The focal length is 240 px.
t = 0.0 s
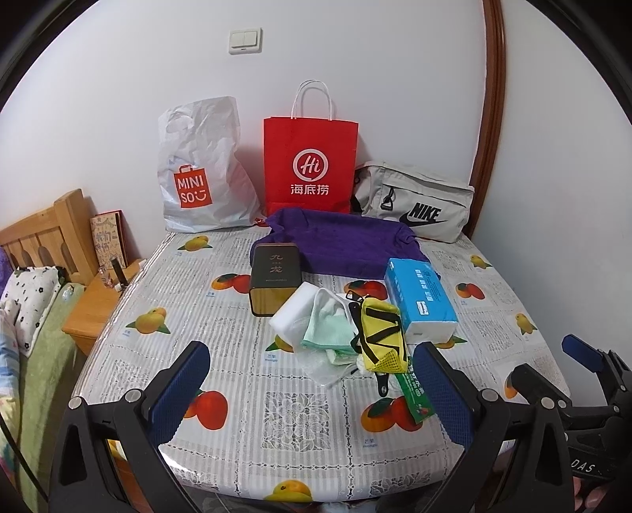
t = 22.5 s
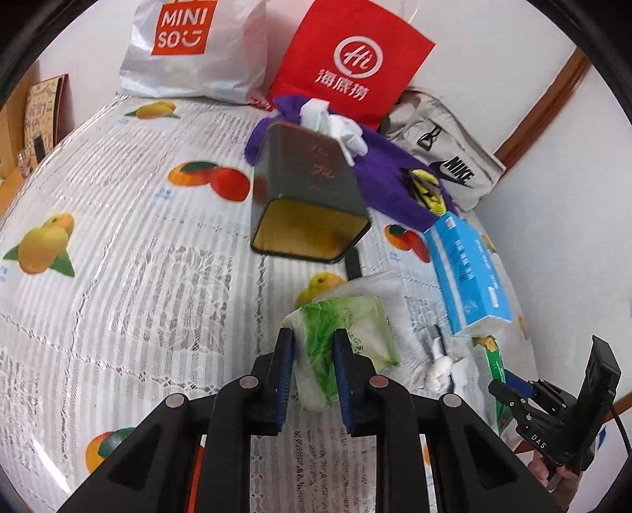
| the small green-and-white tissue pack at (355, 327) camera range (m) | 0.137 |
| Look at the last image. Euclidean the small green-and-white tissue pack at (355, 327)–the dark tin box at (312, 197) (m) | 0.086 |
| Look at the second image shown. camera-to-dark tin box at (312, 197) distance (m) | 0.153 |
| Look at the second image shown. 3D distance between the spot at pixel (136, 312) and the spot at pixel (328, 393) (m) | 0.124 |
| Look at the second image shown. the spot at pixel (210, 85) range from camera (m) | 0.255 |
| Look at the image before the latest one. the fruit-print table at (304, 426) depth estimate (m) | 0.246 |
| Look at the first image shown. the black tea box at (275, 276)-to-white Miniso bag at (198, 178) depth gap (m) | 0.097 |
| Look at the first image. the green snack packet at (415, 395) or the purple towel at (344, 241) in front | green snack packet |
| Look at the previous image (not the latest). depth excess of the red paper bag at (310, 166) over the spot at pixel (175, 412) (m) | 0.489 |
